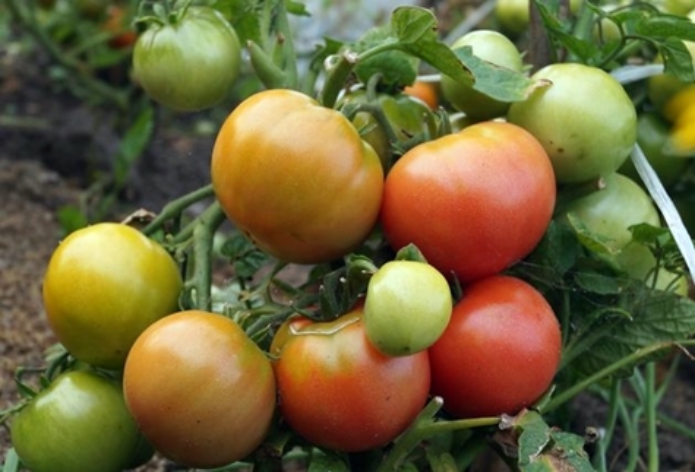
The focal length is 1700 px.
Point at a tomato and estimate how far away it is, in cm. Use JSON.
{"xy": [471, 199], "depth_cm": 72.5}
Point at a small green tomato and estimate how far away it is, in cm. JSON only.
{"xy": [406, 307], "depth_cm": 67.8}
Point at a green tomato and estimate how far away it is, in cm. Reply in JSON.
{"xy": [109, 291], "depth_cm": 75.1}
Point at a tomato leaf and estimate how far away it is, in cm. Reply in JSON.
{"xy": [458, 60], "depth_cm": 74.8}
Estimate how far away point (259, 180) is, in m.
0.718
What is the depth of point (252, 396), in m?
0.716
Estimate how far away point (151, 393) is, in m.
0.708
